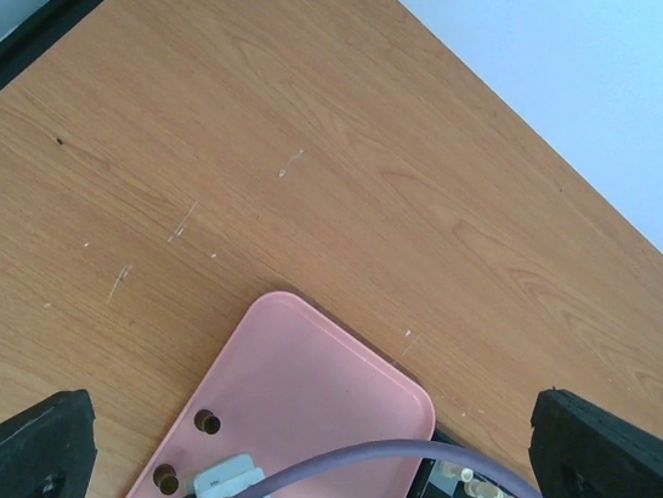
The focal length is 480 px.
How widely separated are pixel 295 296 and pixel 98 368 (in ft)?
0.56

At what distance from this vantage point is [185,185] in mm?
417

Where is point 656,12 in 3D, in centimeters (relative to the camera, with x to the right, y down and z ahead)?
(31.1, -22.6, 46.5)

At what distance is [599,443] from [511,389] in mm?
504

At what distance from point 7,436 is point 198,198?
1.199 ft

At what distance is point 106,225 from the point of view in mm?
381

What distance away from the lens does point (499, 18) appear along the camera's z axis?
544mm

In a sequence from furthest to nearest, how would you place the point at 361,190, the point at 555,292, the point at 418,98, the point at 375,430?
the point at 555,292, the point at 418,98, the point at 361,190, the point at 375,430

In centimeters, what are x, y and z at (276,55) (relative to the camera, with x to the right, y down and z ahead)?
(-5.7, -20.0, 48.6)

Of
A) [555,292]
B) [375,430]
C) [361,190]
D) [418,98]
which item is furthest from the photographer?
[555,292]

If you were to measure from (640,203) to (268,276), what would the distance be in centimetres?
53.3

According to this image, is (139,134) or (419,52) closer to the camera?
(139,134)

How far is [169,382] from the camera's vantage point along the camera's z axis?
0.38m

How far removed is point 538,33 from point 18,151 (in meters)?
0.54

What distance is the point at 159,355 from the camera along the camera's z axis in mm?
380

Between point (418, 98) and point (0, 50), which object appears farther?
point (418, 98)

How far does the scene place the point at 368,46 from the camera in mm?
544

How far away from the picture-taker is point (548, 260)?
1.979 feet

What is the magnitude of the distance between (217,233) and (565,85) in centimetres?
44.5

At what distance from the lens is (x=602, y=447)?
0.07 m

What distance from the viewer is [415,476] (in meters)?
0.45

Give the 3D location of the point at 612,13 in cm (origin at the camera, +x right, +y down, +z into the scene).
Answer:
(28.1, -23.5, 48.4)

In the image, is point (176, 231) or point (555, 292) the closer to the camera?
point (176, 231)
